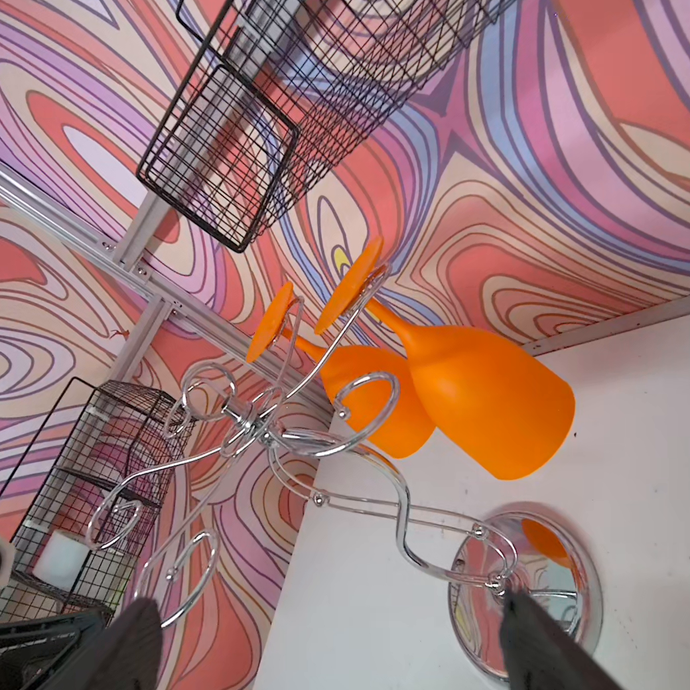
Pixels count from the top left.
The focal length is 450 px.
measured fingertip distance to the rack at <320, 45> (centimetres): 44
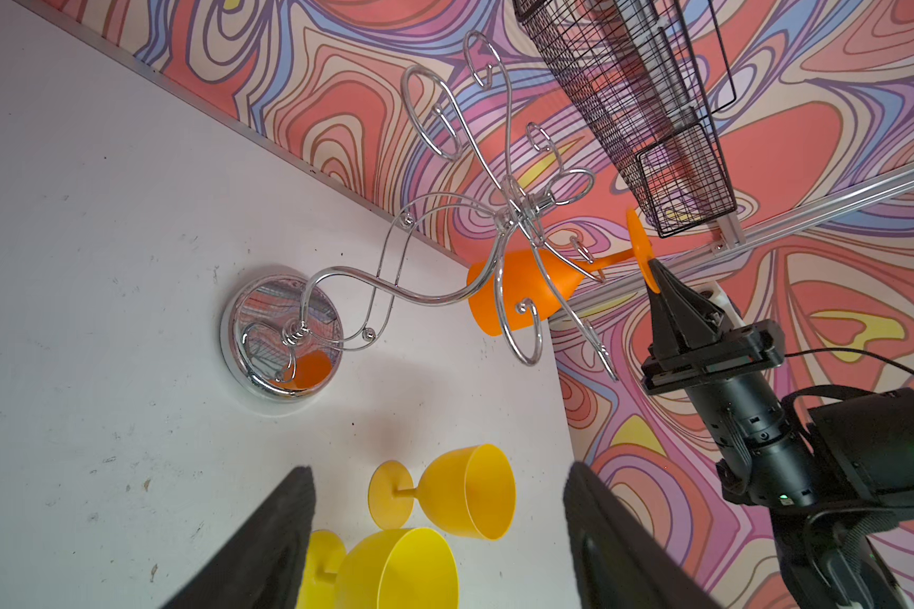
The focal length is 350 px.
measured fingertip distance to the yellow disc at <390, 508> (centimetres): 42
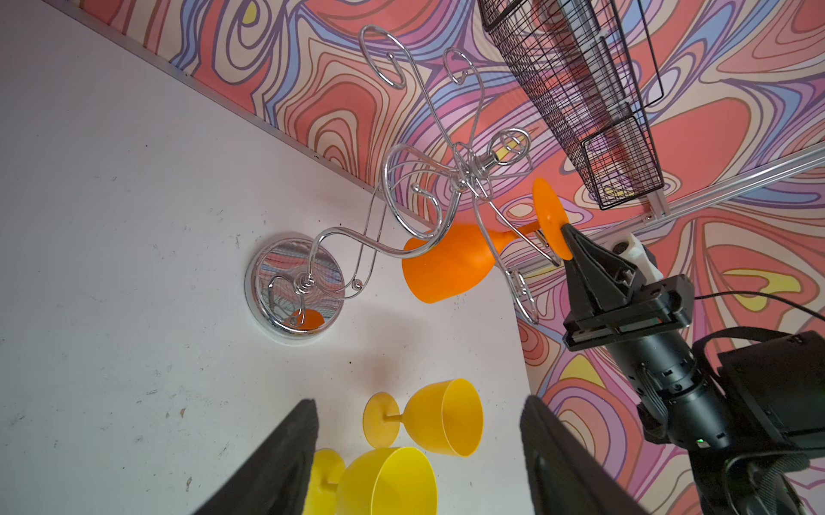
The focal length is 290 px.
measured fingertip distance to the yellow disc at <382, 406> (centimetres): 43
